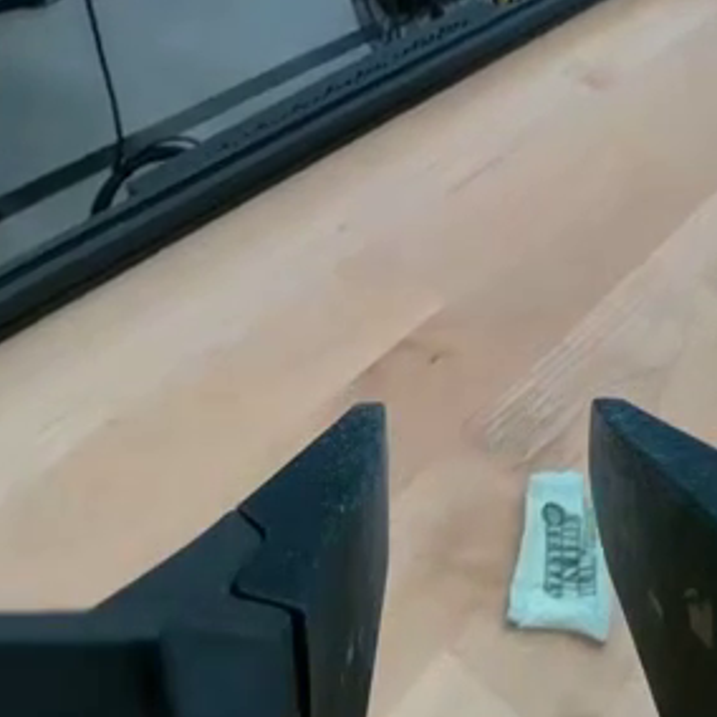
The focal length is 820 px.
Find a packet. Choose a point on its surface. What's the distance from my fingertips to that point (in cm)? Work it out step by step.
Where the fingertips would meet: pixel (484, 428), depth ≈ 11.0 cm
Packet: pixel (556, 554), depth ≈ 27.3 cm
Ahead = object depth - fingertip depth = 27.3 - 11.0 = 16.3 cm
Right of the fingertips ≈ 3.9 cm
Down from the fingertips ≈ 7.1 cm
Straight-line distance = √(ahead² + right² + down²) = √(16.3² + 3.9² + 7.1²) = 18.2 cm
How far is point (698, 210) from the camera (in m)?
0.411
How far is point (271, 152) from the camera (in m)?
0.402
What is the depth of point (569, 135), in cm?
45.2
